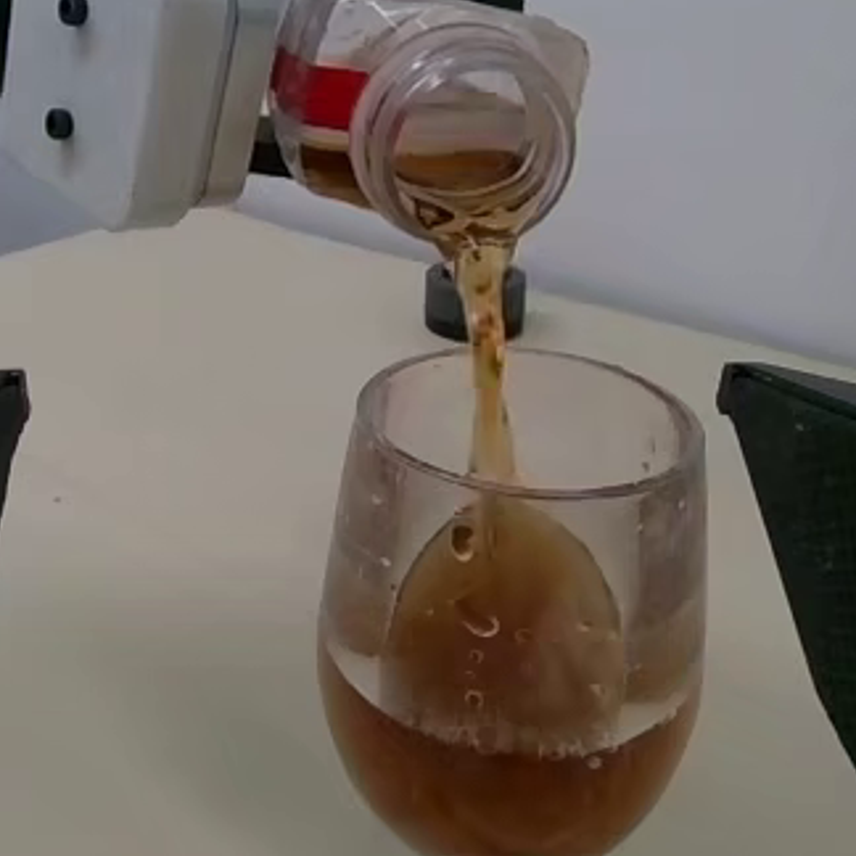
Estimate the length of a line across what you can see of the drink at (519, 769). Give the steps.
Physical span ≈ 5.6 cm
Edge pixels: (338, 751), (666, 784)
Apparent span = sqrt((666 - 338)^2 + (784 - 751)^2) = 330 px
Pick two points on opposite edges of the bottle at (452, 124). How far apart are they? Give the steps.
Physical span ≈ 5.3 cm
Edge pixels: (270, 86), (575, 151)
Apparent span = sqrt((575 - 270)^2 + (151 - 86)^2) = 312 px
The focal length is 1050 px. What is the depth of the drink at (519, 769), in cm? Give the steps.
Depth = focal length * physical span / apparent span = 1050 * 5.6 / 330 = 17.8 cm
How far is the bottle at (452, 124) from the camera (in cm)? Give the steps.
Depth = focal length * physical span / apparent span = 1050 * 5.3 / 312 = 17.8 cm
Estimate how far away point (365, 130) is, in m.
0.171
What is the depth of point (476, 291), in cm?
18.4
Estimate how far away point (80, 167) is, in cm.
18.4
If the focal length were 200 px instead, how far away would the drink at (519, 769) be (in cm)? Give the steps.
Depth = focal length * physical span / apparent span = 200 * 5.6 / 330 = 3.4 cm
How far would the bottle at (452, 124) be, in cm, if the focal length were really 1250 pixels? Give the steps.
Depth = focal length * physical span / apparent span = 1250 * 5.3 / 312 = 21.2 cm
